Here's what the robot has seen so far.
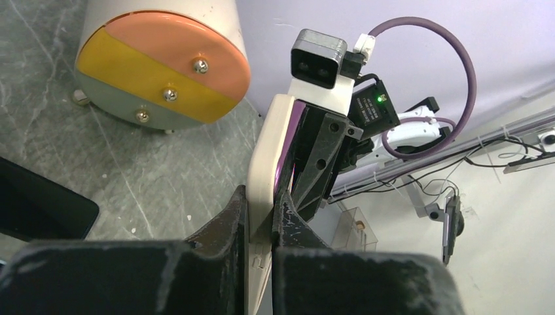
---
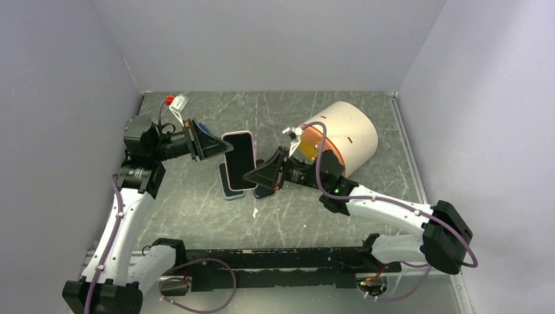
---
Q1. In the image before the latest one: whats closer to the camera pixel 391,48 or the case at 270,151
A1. the case at 270,151

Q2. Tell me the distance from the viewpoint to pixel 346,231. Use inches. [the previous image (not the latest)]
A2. 39.1 inches

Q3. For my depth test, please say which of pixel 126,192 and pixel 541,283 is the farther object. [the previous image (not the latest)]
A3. pixel 541,283

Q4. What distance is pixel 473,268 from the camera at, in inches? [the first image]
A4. 51.2 inches

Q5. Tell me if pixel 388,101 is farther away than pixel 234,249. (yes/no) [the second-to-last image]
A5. yes

